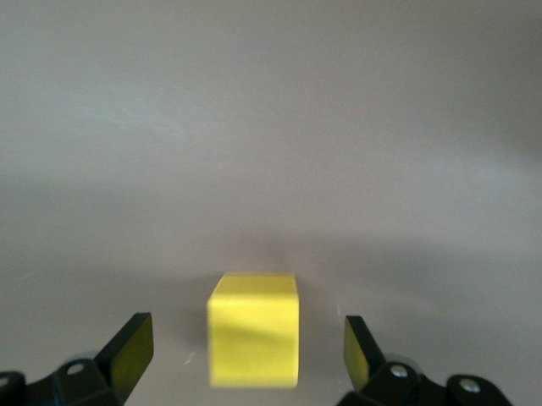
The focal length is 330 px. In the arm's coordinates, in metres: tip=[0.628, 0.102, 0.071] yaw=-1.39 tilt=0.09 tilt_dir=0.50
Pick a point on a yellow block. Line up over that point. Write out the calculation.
Yellow block: at (252, 328)
Going straight down, the gripper lands at: (254, 311)
Gap right in the picture ≈ -0.001 m
Gap up in the picture ≈ -0.009 m
Picture right, in the arm's axes = (cos(yaw), sin(yaw)) = (cos(-1.39), sin(-1.39)) = (0.180, -0.984)
Picture up, in the arm's axes = (-sin(yaw), cos(yaw)) = (0.984, 0.180)
Move = gap right × picture right + gap up × picture up = -0.001 × (0.180, -0.984) + (-0.009) × (0.984, 0.180) = (-0.009, -0.001) m
New position = tip + move = (0.628, 0.102) + (-0.009, -0.001) = (0.619, 0.101) m
Length of the move = √((-0.009)² + (-0.001)²) = 0.009 m
Already lined up (within 0.02 m)? 0.009 < 0.02, so yes
